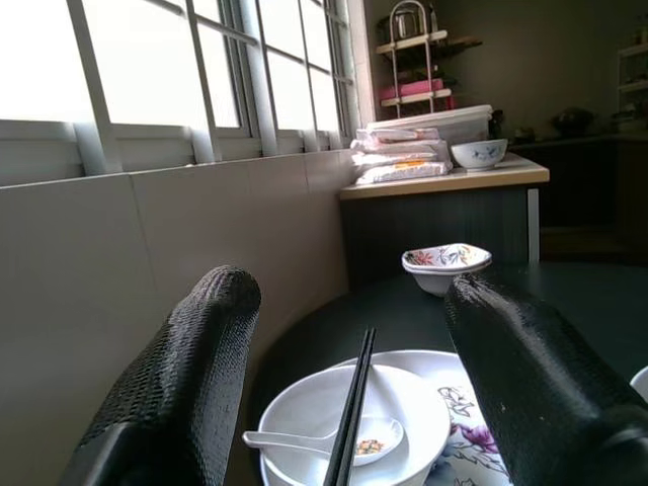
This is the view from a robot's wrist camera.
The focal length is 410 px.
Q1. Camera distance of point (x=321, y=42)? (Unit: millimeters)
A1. 1043 mm from the camera.

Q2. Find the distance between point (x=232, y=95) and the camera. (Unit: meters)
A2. The depth is 0.714 m.

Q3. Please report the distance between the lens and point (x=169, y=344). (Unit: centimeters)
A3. The depth is 6.7 cm.

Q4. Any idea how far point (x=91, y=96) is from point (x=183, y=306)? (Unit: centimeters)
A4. Around 38.2 cm.

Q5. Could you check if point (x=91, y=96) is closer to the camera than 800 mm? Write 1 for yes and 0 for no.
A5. 1

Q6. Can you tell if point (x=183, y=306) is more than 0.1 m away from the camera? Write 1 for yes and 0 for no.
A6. 0

